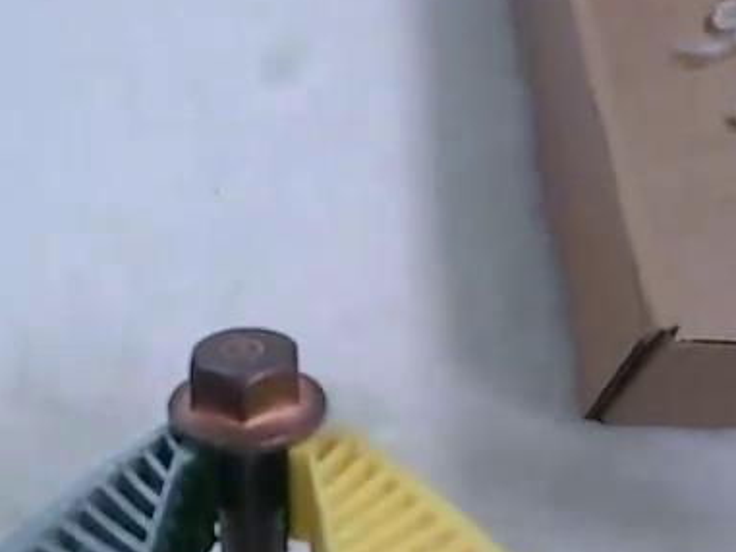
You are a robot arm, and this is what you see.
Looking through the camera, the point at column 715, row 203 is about 25 centimeters away.
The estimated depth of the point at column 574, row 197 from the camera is 23 centimeters.
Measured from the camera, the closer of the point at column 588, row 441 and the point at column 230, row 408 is the point at column 230, row 408.
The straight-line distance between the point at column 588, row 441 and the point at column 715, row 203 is 8 centimeters.
